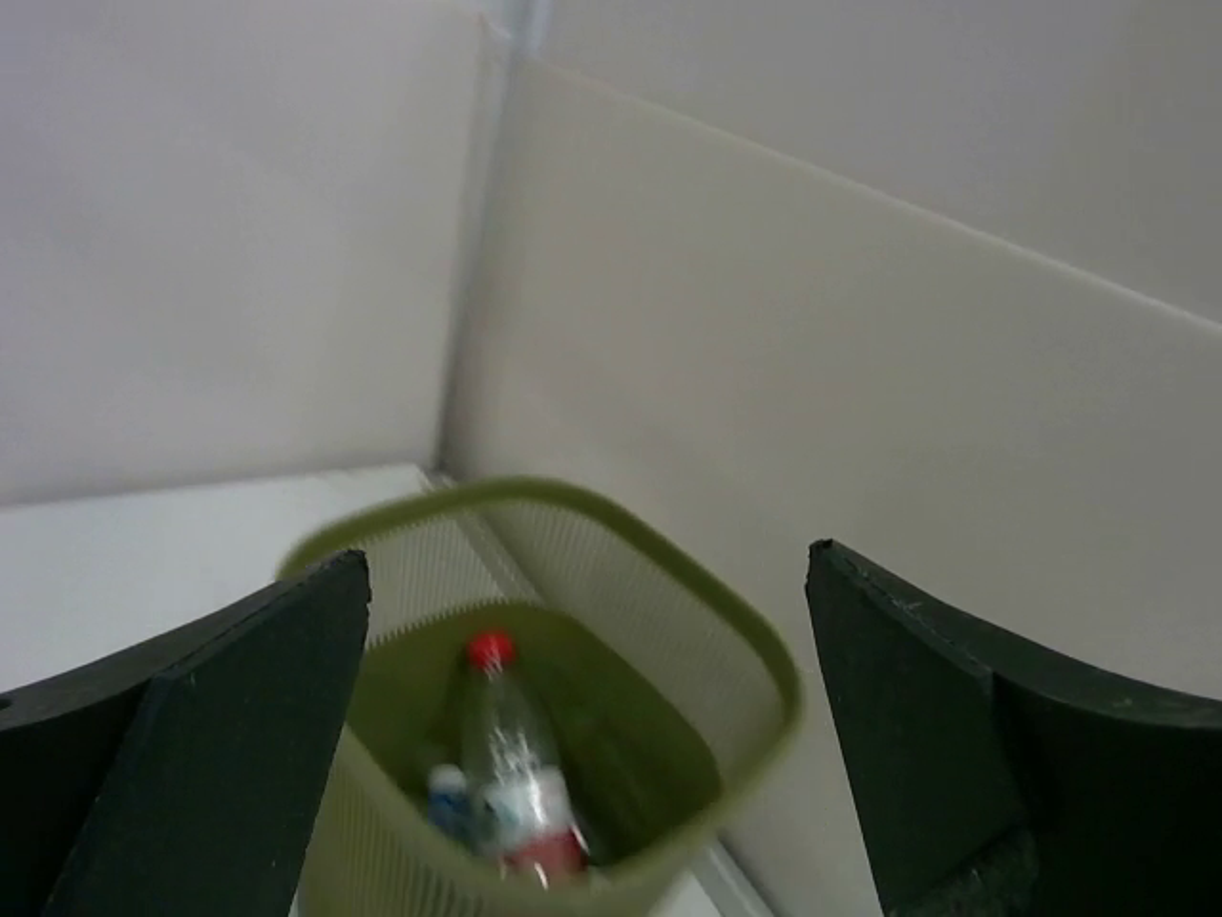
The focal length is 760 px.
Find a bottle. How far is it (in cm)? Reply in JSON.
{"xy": [524, 826], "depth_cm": 47.2}
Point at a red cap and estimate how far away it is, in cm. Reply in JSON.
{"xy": [489, 650], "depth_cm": 53.5}
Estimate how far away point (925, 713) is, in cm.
9.3
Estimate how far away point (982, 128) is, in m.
0.426
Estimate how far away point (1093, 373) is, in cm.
38.8
